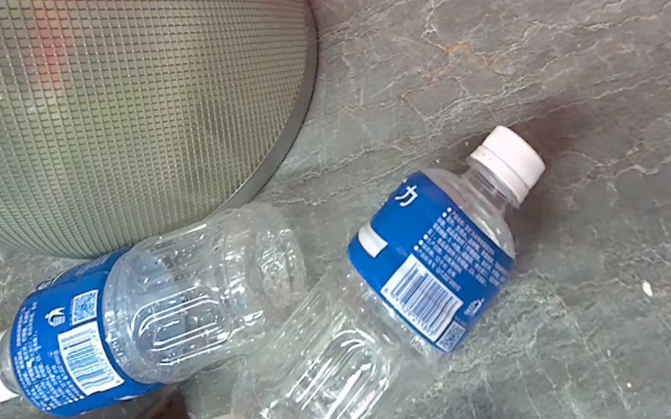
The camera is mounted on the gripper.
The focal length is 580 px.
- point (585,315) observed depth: 26.8 cm
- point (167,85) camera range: 28.0 cm
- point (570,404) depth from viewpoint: 26.3 cm
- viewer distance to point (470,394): 28.4 cm
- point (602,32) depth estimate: 29.6 cm
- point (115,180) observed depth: 30.5 cm
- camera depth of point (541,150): 29.5 cm
